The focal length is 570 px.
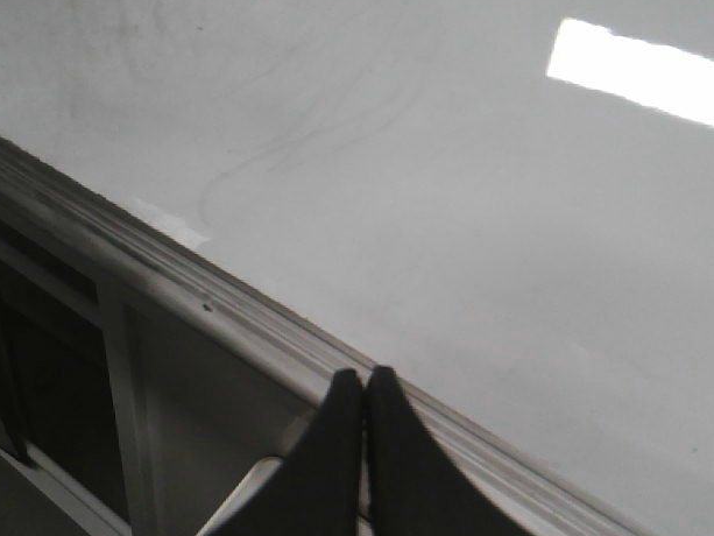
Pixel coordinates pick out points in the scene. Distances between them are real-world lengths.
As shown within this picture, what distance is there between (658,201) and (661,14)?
55 mm

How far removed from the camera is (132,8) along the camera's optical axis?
21.7cm

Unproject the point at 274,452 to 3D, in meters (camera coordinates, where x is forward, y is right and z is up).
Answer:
(0.255, -0.036, -0.081)

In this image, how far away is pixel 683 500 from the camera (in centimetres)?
13.6

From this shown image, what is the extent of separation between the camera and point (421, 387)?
162 mm

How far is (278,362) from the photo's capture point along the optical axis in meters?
0.17

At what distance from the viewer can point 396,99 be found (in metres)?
0.18

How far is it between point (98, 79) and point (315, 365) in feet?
0.46

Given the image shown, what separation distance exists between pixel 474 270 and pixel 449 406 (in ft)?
0.13

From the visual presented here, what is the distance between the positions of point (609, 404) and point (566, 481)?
2.3cm

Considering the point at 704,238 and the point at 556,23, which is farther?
the point at 556,23

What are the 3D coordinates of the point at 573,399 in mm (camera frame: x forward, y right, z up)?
(149, 56, -34)

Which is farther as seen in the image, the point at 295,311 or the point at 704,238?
the point at 295,311

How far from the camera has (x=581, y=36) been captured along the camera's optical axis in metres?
0.17

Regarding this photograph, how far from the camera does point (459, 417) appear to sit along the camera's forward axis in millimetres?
146

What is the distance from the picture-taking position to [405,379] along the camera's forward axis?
0.537ft

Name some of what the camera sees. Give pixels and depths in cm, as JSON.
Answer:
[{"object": "board", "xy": [454, 220], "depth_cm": 16.7}]

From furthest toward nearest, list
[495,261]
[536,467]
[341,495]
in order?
[495,261], [536,467], [341,495]
